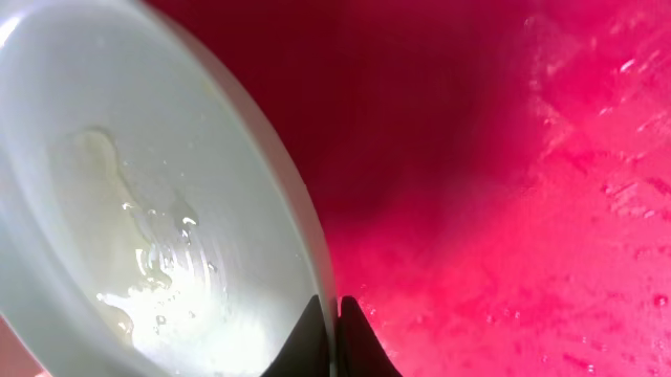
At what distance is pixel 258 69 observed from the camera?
4.74 inches

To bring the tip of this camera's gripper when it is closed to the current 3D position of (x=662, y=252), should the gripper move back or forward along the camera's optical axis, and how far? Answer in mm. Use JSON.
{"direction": "back", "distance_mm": 18}

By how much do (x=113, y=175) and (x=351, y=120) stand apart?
0.084 metres

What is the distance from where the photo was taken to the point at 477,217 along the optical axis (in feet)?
0.319

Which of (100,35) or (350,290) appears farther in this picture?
(350,290)

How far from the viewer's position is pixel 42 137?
0.124 meters

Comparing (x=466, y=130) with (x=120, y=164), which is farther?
(x=120, y=164)

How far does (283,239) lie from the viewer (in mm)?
97

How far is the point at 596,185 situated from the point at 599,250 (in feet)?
0.057

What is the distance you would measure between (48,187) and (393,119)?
0.444ft

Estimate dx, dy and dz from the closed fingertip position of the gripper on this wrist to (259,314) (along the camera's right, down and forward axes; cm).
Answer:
(-2.4, 0.7, 1.6)

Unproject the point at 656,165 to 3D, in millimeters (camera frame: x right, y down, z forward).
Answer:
(69, -5, 71)

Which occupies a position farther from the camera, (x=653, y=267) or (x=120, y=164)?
(x=120, y=164)

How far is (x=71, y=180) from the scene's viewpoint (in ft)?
0.415

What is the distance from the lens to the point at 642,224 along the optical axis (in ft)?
0.252

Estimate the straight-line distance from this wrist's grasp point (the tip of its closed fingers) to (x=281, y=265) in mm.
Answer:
20

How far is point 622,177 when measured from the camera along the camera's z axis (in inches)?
2.97

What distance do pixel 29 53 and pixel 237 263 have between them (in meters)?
0.096

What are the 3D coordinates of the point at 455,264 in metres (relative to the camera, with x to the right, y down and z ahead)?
(0.039, 0.024, 0.107)

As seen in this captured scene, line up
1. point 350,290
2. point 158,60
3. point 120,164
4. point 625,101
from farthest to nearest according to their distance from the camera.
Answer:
point 350,290 → point 120,164 → point 158,60 → point 625,101

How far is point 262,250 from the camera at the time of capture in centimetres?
10.1

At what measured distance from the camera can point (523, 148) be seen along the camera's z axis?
0.084 meters

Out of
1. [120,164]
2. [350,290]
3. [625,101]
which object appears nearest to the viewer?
[625,101]

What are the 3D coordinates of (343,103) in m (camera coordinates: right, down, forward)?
(0.003, -0.027, 0.107)

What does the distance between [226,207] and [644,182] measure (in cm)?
10.4

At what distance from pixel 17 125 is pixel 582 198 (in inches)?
7.35

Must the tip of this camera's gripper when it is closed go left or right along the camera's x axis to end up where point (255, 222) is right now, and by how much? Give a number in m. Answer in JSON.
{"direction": "left", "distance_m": 0.022}
